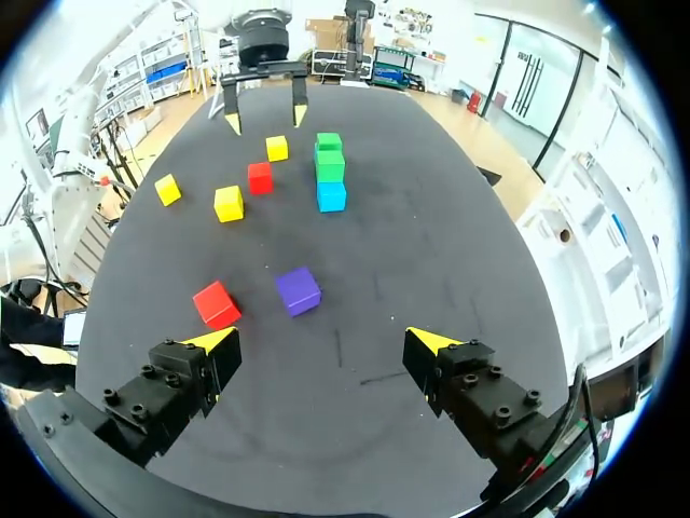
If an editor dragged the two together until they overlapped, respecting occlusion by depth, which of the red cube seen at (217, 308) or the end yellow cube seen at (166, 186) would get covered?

the end yellow cube

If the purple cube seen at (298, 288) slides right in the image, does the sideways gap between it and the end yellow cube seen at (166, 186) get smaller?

no

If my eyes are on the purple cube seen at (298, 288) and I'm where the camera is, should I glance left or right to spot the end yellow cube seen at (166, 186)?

left

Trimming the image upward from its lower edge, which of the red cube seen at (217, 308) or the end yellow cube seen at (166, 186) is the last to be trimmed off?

the end yellow cube

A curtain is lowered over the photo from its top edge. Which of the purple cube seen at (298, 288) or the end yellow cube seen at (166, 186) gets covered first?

the end yellow cube

